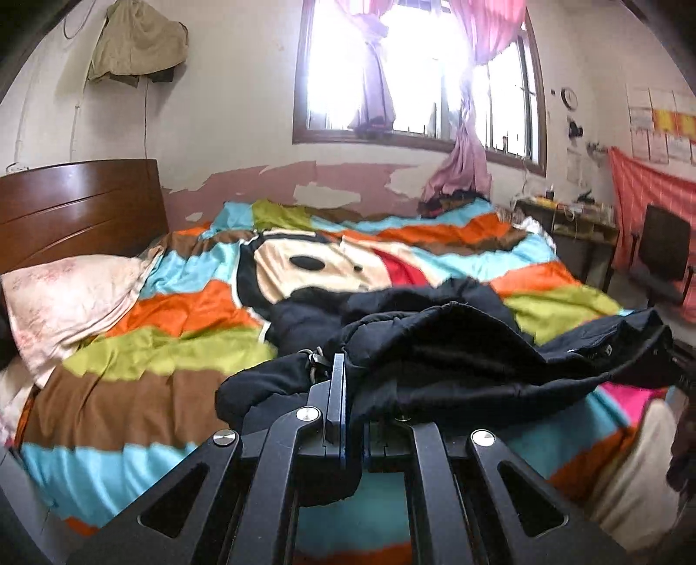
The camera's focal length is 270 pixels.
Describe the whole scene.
A gripper is in front of a bed with a colorful striped cover, and a dark piece of clothing is bunched up at its jaws. Behind the bed are a bright window with pink curtains and a wall with peeling paint. A desk and a dark chair stand on the right, and a light-colored garment hangs on the wall at the upper left.
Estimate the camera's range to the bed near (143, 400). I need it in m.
Approximately 0.282 metres.
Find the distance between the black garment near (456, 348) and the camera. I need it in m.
Approximately 0.099 metres.
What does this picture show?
It shows a gripper at a dark garment over a bed in a bright bedroom.
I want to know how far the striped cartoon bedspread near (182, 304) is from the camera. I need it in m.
Approximately 0.589 metres.
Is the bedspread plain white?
No, it's multicolored.
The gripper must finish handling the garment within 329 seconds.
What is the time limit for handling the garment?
The time limit is 329 seconds.
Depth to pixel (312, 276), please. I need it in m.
Approximately 0.752 metres.
